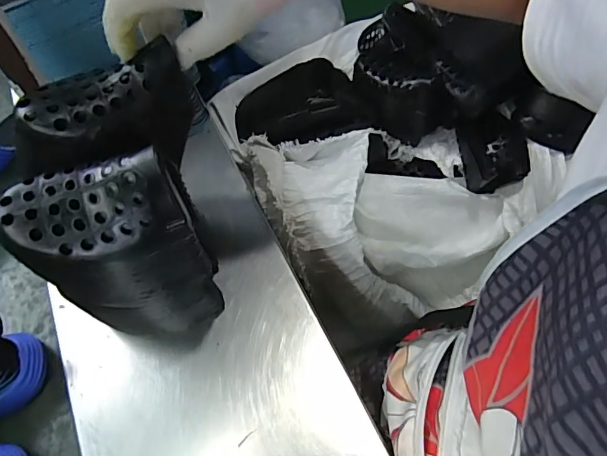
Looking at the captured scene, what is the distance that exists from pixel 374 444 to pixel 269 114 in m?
0.479

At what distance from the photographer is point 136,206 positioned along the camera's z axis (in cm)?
30.9

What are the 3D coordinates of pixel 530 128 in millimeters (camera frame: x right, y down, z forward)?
(328, -144, 663)

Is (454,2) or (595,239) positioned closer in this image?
(595,239)

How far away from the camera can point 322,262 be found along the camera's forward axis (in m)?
0.655

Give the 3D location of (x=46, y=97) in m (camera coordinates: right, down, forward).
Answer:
(-0.176, -0.089, 0.317)

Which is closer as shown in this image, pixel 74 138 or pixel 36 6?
pixel 74 138

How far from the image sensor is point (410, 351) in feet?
1.426

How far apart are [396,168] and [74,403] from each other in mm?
545

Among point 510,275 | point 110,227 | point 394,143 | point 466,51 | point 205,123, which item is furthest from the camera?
point 394,143

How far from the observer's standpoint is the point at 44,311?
493mm

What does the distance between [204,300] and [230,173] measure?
0.590ft

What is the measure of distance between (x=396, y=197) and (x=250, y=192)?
241 mm

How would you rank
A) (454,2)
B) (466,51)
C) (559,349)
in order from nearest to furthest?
(559,349) < (454,2) < (466,51)

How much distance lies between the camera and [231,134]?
724 mm

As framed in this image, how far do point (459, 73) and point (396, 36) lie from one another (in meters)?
0.106

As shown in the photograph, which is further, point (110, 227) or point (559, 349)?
point (110, 227)

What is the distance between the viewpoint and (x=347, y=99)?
65.7cm

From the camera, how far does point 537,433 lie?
0.212m

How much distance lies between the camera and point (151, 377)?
0.428m

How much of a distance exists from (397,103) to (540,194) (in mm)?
243

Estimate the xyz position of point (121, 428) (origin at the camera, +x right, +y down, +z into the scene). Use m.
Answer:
(-0.160, 0.176, 0.407)

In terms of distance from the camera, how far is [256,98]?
0.767 metres
